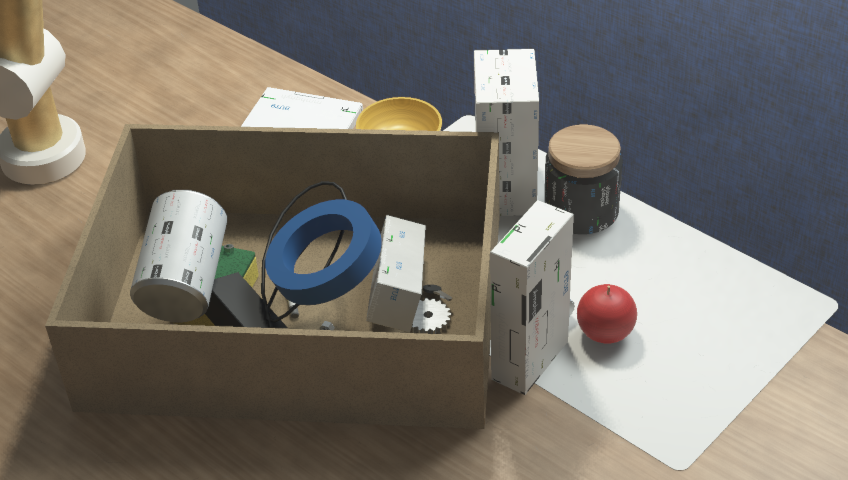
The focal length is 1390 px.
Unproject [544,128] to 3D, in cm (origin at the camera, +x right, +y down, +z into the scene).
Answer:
(17.6, -16.3, 204.2)

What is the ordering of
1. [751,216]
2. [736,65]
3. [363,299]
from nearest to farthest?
[363,299] → [736,65] → [751,216]

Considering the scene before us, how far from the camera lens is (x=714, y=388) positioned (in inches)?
52.87

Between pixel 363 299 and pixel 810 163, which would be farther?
pixel 810 163

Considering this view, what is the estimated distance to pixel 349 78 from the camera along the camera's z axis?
229.9 cm

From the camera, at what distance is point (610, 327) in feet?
4.452

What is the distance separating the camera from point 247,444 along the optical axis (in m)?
1.316

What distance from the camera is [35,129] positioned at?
5.191ft

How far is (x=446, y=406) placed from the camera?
1300mm

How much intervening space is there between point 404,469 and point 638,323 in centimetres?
29.5

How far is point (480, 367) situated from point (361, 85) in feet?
3.619

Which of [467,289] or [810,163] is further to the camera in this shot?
[810,163]

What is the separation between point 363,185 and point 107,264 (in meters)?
0.285

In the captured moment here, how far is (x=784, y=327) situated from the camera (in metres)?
1.399

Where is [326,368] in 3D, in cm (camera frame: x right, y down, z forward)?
(-8.9, 11.8, 127.9)

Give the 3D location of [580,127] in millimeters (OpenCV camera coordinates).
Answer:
(168, -121, 1496)

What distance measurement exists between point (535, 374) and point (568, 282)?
0.096 meters

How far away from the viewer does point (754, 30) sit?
168.6 cm

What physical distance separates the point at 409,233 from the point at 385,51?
0.812 meters

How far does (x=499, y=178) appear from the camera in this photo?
150.2cm

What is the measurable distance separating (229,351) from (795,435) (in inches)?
20.88

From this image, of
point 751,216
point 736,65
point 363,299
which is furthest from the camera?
point 751,216
